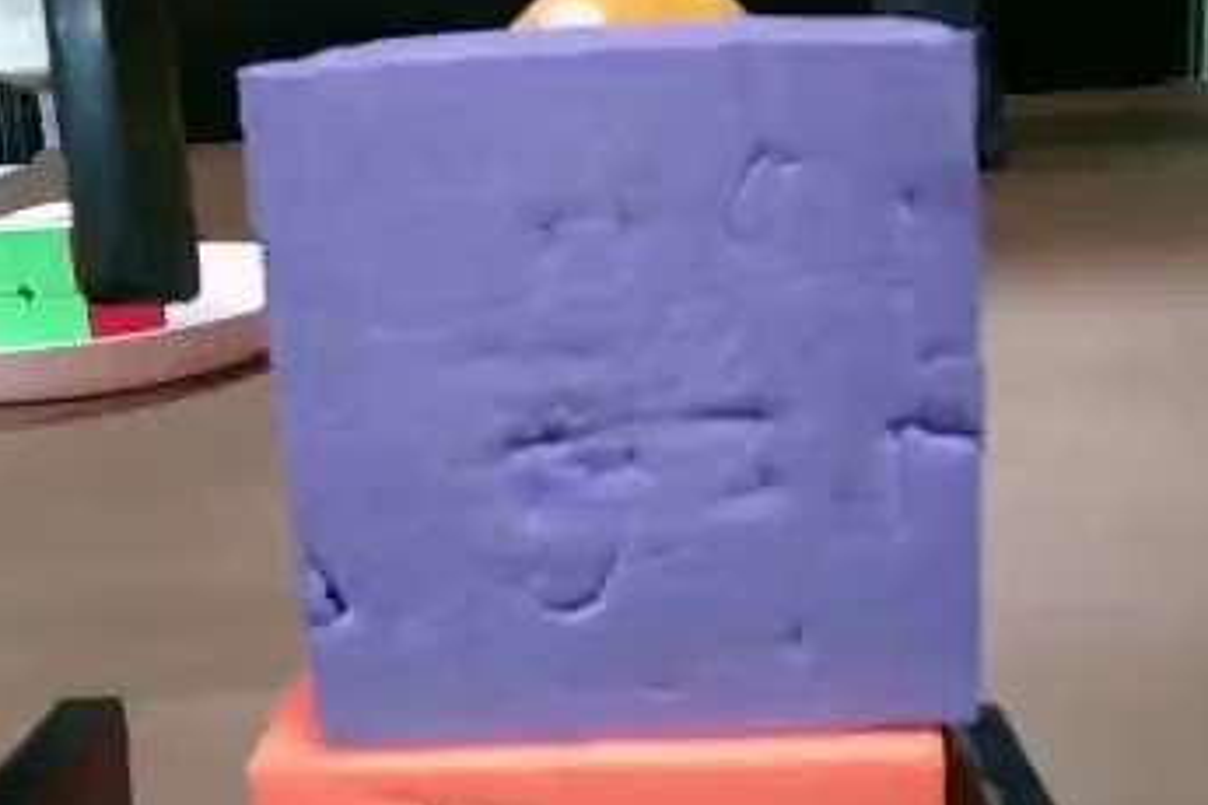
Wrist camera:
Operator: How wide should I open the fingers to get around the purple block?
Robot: 5.8 cm
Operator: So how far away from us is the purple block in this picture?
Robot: 11.1 cm
